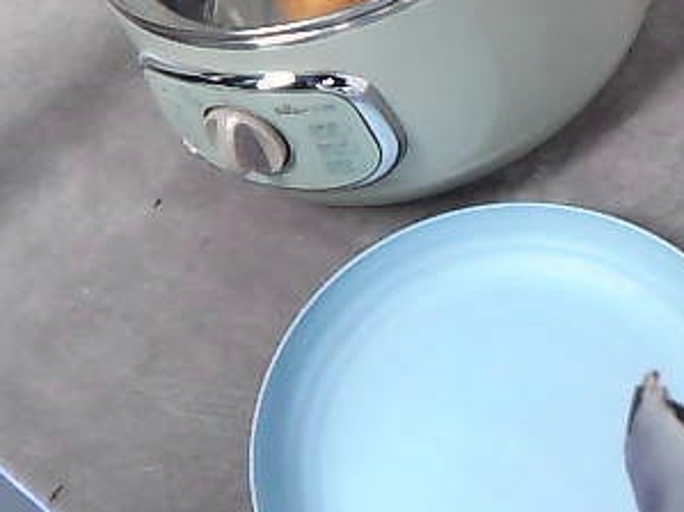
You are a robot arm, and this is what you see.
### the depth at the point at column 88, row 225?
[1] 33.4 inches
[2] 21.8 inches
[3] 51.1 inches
[2]

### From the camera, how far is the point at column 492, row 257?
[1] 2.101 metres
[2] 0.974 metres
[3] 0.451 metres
[3]

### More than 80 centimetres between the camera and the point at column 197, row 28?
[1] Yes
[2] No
[2]

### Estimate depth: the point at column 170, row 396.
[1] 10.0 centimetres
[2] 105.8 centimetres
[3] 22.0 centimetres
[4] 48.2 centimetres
[4]

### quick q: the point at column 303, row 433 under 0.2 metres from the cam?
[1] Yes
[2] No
[2]

